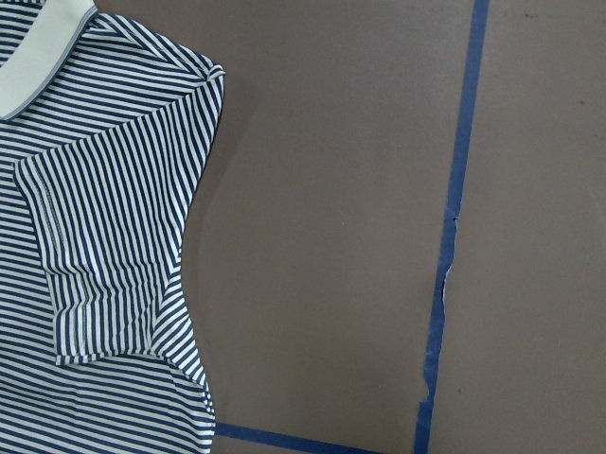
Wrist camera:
> What's the depth of pixel (157, 295) in this frame in mm? Digits only.
323
> What's the depth of pixel (130, 119) in this frame in mm? Digits only.
340
> What's the depth of pixel (134, 114) in this frame in mm? Digits only.
339
> What's the depth of pixel (176, 295) in this frame in mm? Digits only.
325
> What's the depth of pixel (157, 226) in this frame in mm? Digits only.
329
